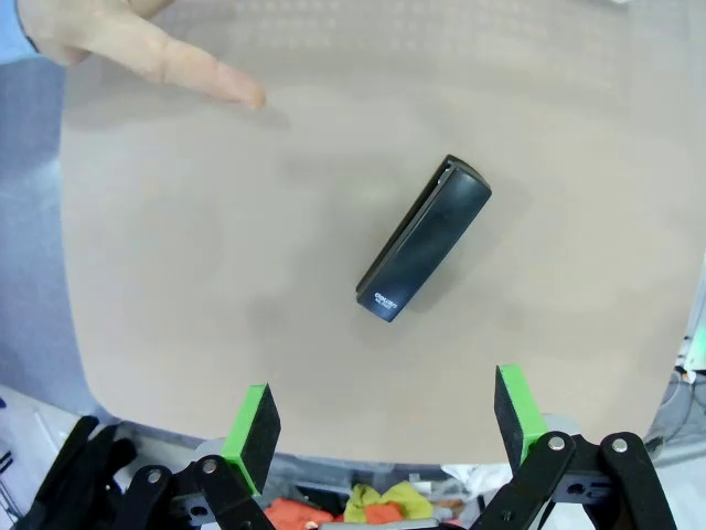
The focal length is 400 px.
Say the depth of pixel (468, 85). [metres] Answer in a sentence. In this image, the depth of pixel (468, 85) is roughly 0.257 metres.
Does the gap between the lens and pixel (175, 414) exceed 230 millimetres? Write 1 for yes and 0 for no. 1
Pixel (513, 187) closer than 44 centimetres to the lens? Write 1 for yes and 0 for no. 1
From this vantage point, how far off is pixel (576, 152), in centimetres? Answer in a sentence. From where the picture was taken, pixel (576, 152) is about 26.2 centimetres away.
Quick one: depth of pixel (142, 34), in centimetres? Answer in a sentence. Pixel (142, 34) has a depth from the camera of 13.8 centimetres.
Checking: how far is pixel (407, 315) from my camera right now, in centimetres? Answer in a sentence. From where the picture was taken, pixel (407, 315) is about 30.4 centimetres away.
